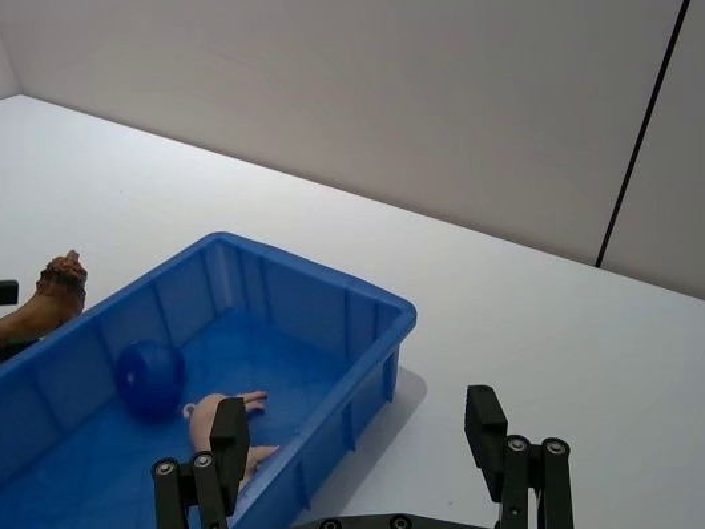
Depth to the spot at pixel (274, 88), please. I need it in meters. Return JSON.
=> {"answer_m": 0.603}
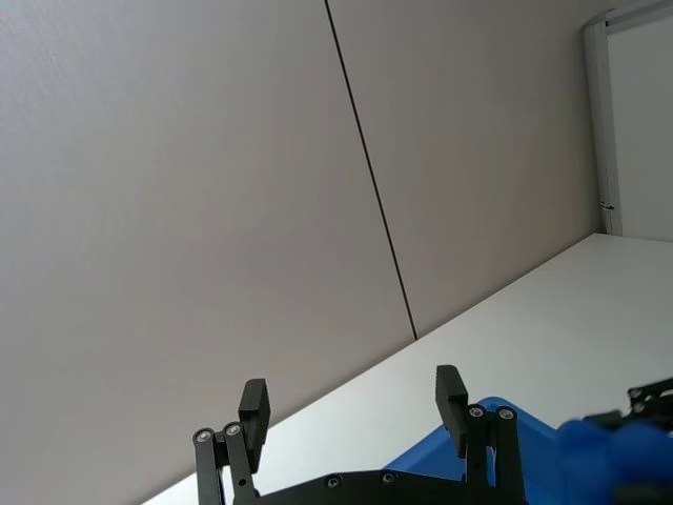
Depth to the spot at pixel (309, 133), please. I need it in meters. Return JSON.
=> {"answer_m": 0.493}
